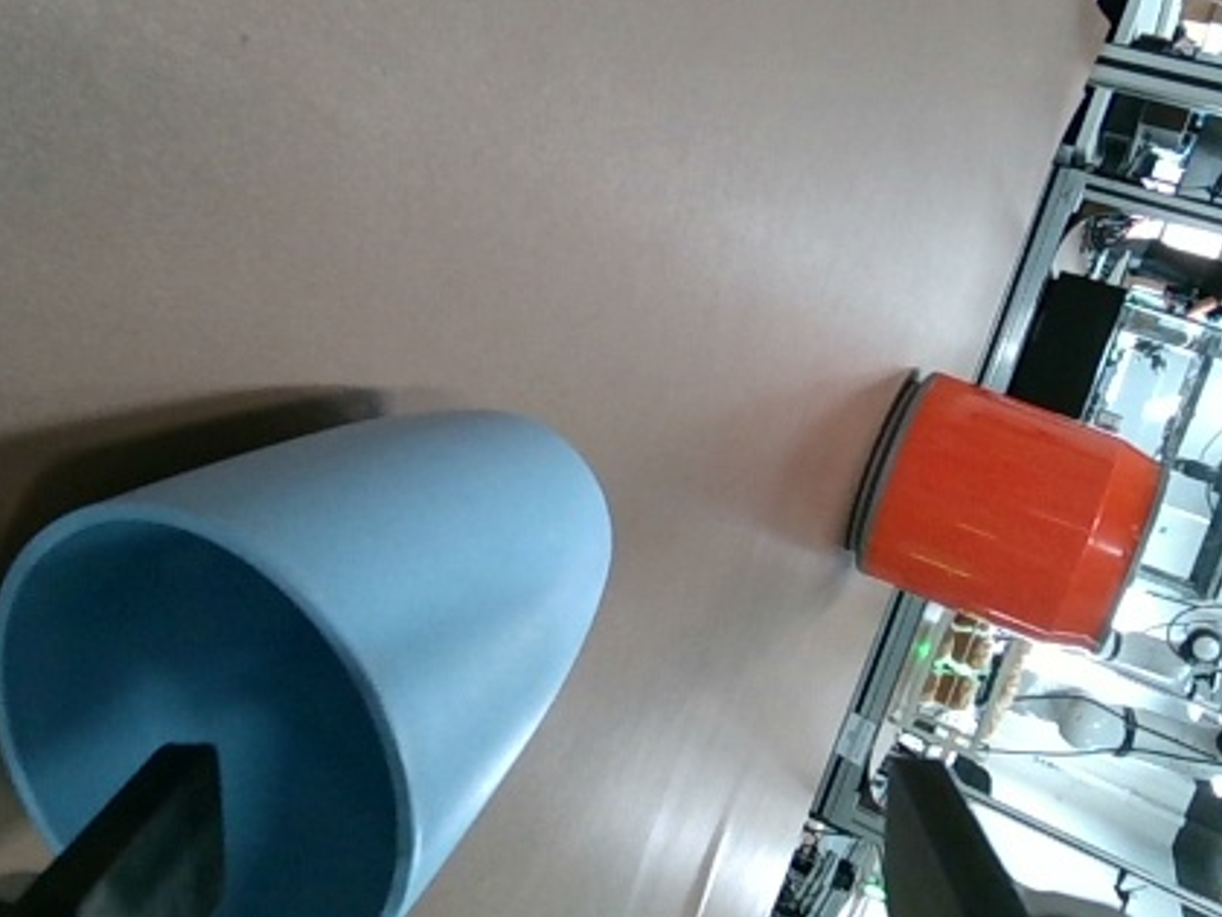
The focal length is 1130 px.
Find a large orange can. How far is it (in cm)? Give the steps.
Position in the image: (1008, 510)
Endpoints: (965, 610), (1041, 411)
Size in pixels = √((1041 - 965)² + (610 - 411)²) = 213 px
Physical size ≈ 16.5 cm
Depth = focal length · physical size / size in pixels = 1130 · 16.5 / 213 = 87.5 cm
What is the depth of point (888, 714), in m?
1.956
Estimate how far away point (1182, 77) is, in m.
1.216
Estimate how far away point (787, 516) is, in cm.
67.9
